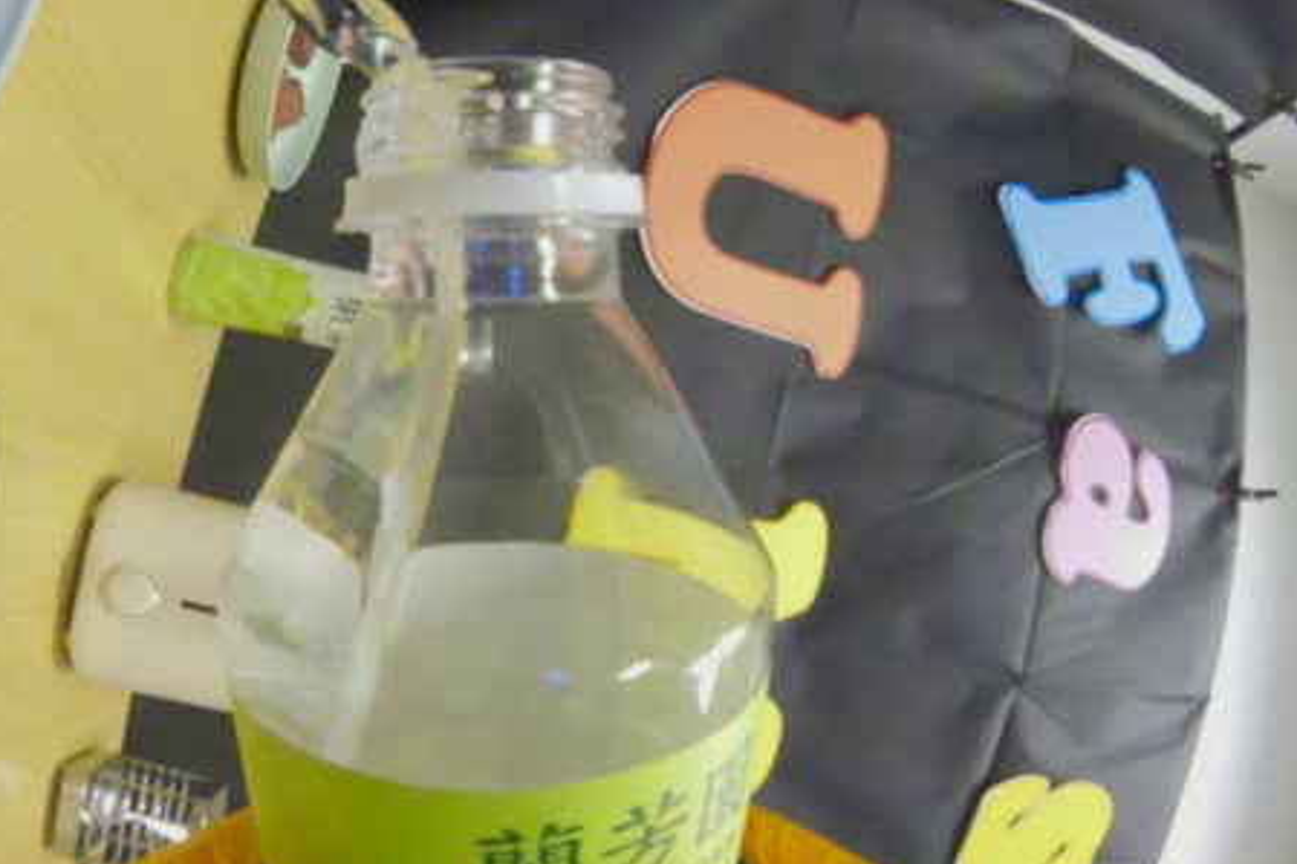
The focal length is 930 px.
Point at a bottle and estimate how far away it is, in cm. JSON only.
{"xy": [498, 654], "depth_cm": 8.6}
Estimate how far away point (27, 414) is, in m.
0.485
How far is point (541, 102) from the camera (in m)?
0.095
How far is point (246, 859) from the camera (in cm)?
11.6
